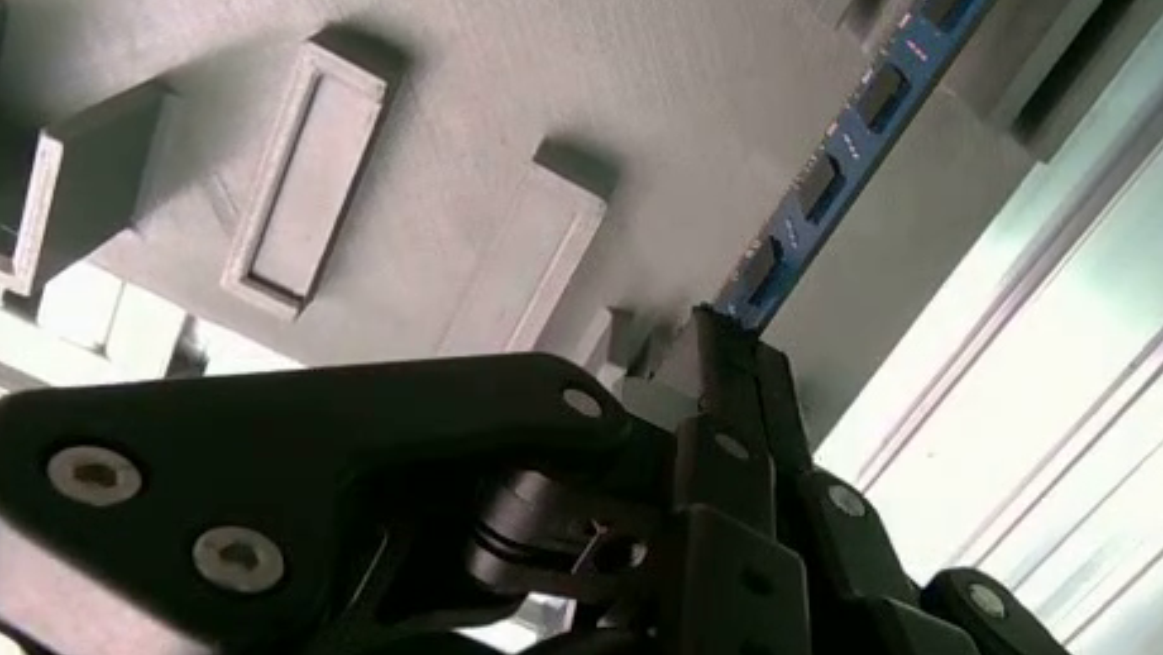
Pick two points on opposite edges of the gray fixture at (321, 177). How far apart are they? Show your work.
Real size ~ 1.8 cm
Opposite edges: (263, 156), (353, 190)
Apparent size = sqrt((353 - 263)**2 + (190 - 156)**2) = 96 px
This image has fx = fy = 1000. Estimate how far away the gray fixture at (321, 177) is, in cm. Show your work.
Depth = focal length * real size / apparent size = 1000 * 1.8 / 96 = 18.8 cm
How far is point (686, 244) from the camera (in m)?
0.21
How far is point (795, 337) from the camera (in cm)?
22.6
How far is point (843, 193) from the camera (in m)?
0.16
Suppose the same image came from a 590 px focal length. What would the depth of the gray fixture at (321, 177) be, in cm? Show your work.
Depth = focal length * real size / apparent size = 590 * 1.8 / 96 = 11.1 cm
